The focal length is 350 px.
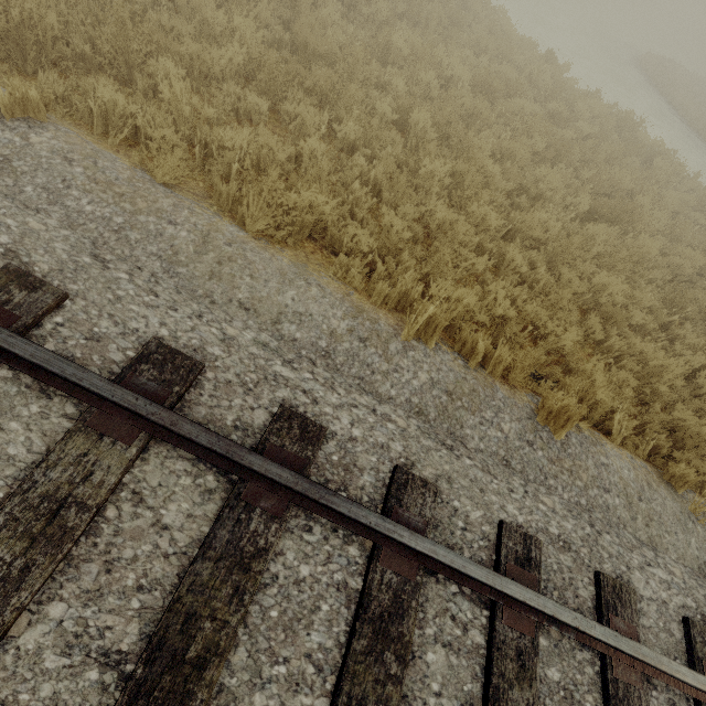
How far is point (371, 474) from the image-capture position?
2623 millimetres

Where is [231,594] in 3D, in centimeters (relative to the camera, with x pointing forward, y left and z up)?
(195, 67, -133)

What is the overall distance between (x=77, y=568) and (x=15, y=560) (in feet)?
0.85

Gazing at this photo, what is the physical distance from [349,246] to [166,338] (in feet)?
8.55

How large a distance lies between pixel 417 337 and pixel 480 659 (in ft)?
8.71

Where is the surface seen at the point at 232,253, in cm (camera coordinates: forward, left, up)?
(325, 111, 92)

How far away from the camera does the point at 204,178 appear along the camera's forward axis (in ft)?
13.9

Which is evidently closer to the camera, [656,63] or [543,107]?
[543,107]

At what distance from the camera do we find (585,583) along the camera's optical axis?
9.51 ft

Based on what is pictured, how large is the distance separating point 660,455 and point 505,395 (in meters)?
2.87

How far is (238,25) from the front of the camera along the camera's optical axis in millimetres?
5047

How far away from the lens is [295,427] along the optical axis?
251cm

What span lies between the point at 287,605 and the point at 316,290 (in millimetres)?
2500

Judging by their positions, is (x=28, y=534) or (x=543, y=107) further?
(x=543, y=107)

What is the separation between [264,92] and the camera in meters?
5.23

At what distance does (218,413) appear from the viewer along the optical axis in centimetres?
242

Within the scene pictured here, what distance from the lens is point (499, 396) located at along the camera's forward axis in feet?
12.3

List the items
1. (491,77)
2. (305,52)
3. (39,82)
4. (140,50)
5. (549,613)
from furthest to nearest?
(491,77) > (305,52) > (140,50) > (39,82) > (549,613)

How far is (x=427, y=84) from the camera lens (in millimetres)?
7660

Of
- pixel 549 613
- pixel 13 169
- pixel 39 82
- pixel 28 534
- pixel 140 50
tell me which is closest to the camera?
pixel 28 534

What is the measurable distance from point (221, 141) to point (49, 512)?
13.7ft

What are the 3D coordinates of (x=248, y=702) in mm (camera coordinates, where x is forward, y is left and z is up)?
(1817, 537, -1798)

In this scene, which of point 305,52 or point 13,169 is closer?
point 13,169
